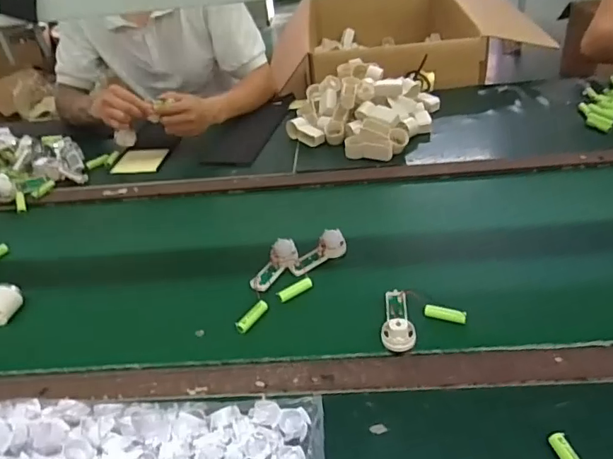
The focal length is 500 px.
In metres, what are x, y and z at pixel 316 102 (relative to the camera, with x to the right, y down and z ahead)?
(0.022, -0.280, 1.091)

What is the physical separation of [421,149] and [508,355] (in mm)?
515

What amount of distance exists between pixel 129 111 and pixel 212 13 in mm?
361

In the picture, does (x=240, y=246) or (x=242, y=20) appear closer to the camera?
(x=240, y=246)

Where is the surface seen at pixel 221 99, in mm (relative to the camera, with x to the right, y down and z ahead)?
(-183, -281, 1086)

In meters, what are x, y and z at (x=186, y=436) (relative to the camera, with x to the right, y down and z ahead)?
(-0.114, 0.198, 0.480)

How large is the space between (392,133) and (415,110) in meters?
0.12

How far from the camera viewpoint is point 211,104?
3.461 feet

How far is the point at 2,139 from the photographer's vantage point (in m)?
1.08

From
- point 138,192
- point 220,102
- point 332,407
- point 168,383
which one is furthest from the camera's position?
point 220,102

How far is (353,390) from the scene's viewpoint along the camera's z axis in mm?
544

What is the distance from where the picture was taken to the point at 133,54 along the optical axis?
1.24m

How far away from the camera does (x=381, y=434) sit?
0.50 metres

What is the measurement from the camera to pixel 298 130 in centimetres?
103.6

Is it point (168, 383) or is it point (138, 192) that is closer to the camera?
point (168, 383)

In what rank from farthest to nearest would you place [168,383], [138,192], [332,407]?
1. [138,192]
2. [168,383]
3. [332,407]

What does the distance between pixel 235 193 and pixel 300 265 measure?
27.2 cm

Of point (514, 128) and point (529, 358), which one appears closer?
point (529, 358)

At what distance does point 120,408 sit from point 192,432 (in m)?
0.09

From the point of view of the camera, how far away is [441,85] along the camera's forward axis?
4.099 ft

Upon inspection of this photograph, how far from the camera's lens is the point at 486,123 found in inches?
40.97

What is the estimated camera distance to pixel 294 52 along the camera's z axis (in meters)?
1.48

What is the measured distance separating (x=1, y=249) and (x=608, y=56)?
1.35 metres
